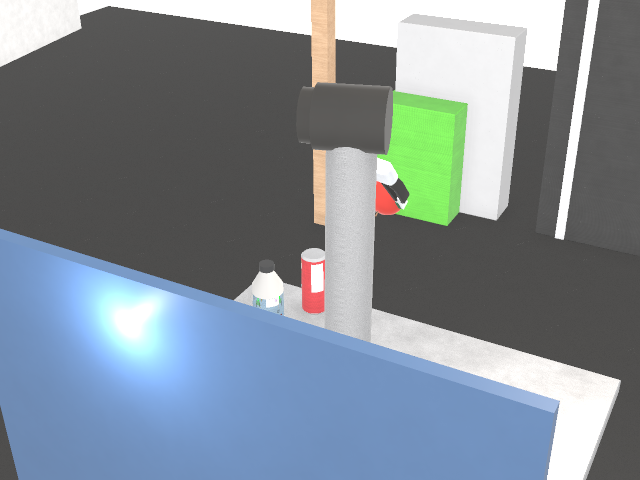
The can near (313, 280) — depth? 1.73 m
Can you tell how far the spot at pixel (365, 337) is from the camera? 1.20 m
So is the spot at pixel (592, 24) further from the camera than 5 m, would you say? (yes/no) No
